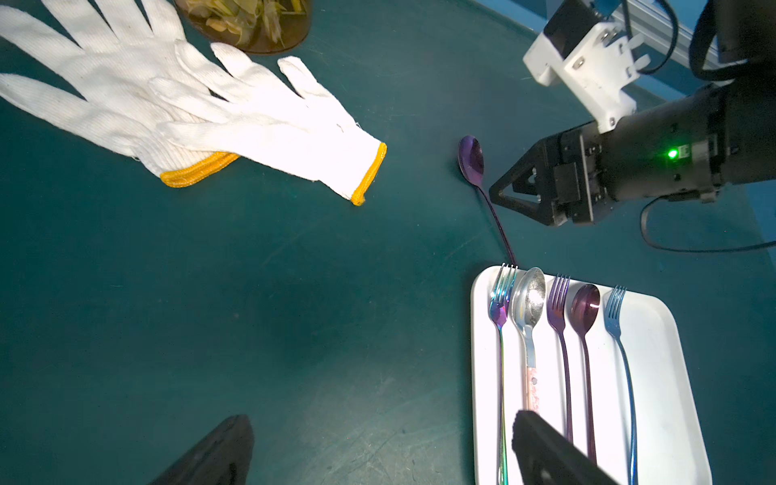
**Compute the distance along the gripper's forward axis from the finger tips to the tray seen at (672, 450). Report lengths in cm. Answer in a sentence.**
Along the gripper's pointing direction, the tray seen at (672, 450) lies ahead of the fingertips by 11.4 centimetres.

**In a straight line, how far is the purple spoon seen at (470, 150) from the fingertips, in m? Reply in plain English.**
Straight-line range from the fingertips to the purple spoon seen at (470, 150): 0.290 metres.

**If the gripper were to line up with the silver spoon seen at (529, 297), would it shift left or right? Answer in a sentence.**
To line up with the silver spoon seen at (529, 297), the gripper must shift right.

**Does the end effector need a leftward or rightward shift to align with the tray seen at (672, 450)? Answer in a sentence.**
Relative to the gripper, the tray seen at (672, 450) is on the right.

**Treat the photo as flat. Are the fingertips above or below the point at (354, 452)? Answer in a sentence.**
In the photo, the fingertips are above the point at (354, 452).

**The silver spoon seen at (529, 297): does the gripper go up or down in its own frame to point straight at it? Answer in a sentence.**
In the tool frame, the vertical direction toward the silver spoon seen at (529, 297) is down.

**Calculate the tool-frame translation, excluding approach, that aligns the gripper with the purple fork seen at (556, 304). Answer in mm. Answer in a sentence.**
The alignment correction needed for the purple fork seen at (556, 304) in gripper coordinates is 191 millimetres right and 96 millimetres down.

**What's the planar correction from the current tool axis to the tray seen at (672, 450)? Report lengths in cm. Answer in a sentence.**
The alignment correction needed for the tray seen at (672, 450) in the gripper frame is 32.2 centimetres right and 23.2 centimetres down.

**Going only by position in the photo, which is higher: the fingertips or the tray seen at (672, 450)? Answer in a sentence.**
The fingertips are higher in the photo.

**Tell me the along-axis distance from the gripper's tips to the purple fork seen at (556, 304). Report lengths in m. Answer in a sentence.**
The gripper's remaining advance to be level with the purple fork seen at (556, 304) is 0.183 metres.

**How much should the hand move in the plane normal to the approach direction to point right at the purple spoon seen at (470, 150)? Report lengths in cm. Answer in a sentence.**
Aligning the claw with the purple spoon seen at (470, 150) in the gripper frame takes 9.9 centimetres right and 4.5 centimetres up.

